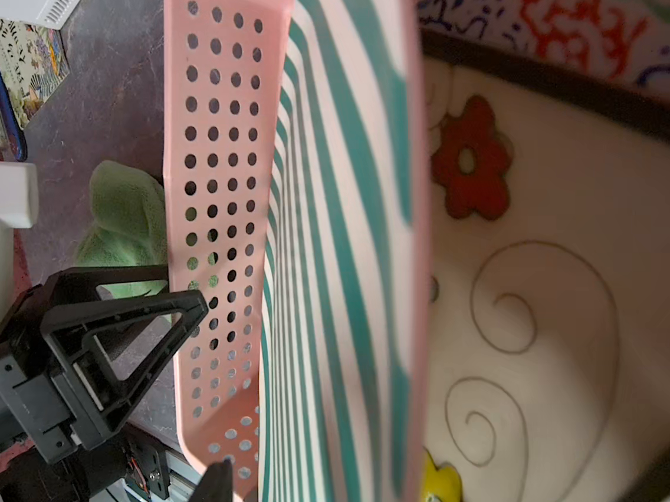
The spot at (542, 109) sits 117 millimetres from the camera.
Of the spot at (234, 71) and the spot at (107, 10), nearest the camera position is the spot at (234, 71).
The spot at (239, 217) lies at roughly 259 millimetres from the camera.
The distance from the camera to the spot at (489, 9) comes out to 128 millimetres.
